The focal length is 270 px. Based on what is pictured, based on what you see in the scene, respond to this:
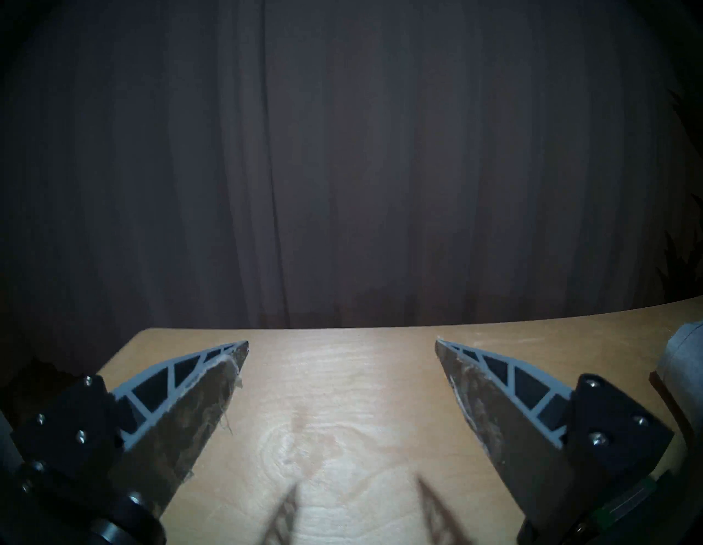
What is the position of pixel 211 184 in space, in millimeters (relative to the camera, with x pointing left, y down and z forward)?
(428, -275, 815)

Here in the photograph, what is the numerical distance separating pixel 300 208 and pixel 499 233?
0.655 m

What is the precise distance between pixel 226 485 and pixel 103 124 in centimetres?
114.2

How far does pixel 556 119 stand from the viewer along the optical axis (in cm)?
70.7

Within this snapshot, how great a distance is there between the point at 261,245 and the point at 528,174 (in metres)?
0.892

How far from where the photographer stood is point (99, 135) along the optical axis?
743 millimetres

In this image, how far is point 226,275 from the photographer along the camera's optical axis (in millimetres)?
925

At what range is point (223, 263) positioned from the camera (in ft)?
2.977

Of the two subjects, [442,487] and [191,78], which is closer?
[442,487]

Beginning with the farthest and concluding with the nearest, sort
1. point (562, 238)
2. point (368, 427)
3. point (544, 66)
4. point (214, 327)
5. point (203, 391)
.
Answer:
1. point (214, 327)
2. point (562, 238)
3. point (544, 66)
4. point (368, 427)
5. point (203, 391)

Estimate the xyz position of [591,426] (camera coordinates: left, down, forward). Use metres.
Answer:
(-0.052, 0.033, 0.044)

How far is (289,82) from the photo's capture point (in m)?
0.712

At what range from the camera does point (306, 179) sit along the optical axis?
80.9 centimetres

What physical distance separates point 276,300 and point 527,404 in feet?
3.090

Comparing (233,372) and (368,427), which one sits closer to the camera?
(233,372)

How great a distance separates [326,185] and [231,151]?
309 mm

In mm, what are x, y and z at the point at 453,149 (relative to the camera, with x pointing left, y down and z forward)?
(-322, -361, 763)

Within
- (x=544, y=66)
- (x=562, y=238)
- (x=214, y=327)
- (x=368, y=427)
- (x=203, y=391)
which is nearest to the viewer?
(x=203, y=391)

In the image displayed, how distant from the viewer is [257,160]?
789mm

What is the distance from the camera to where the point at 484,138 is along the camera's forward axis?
74.6cm

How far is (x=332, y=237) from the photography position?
872 mm

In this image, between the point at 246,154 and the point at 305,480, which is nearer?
the point at 305,480

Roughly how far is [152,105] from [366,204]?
0.754 m
